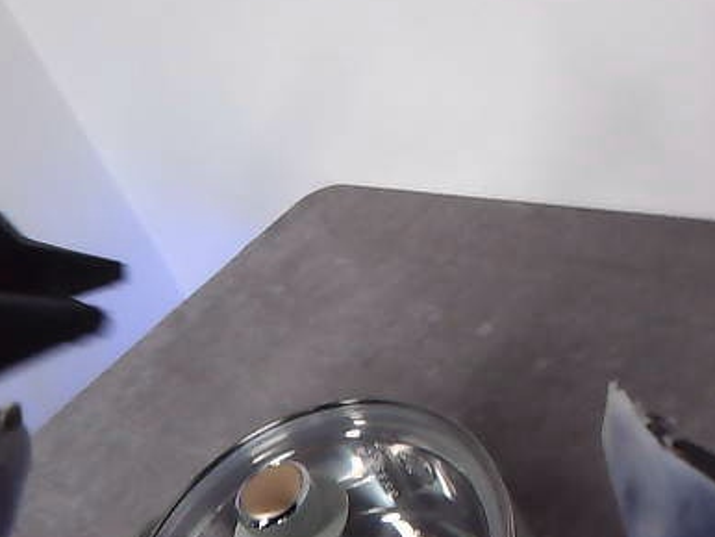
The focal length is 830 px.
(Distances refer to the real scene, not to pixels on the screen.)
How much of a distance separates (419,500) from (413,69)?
541 mm

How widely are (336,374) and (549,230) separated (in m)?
0.276

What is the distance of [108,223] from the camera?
5.271 feet

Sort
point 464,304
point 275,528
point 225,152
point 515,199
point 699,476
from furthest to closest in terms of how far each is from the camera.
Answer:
point 225,152 → point 515,199 → point 464,304 → point 275,528 → point 699,476

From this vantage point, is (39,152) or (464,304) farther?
(39,152)

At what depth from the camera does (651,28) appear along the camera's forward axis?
0.738m

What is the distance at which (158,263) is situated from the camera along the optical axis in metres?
1.698

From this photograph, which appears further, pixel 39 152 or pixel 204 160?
pixel 39 152

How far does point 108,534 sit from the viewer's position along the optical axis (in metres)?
0.766

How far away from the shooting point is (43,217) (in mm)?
1512

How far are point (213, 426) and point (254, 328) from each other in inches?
5.83

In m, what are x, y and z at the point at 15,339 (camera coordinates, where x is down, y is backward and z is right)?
(0.031, -0.362, -0.150)

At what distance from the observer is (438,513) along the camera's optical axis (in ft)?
1.824

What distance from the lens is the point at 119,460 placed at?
847mm

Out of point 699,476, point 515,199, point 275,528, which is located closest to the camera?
point 699,476

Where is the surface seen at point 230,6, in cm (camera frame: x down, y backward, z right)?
(-33.9, -107.4, -16.4)

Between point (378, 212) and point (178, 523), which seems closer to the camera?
point (178, 523)

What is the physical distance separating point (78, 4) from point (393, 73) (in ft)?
2.001

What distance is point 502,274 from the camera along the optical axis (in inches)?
33.92

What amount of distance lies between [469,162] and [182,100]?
20.63 inches

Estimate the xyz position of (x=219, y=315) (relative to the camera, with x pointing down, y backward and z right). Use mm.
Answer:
(57, -999, -166)

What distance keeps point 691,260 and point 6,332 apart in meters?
0.619

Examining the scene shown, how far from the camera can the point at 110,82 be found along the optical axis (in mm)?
1386
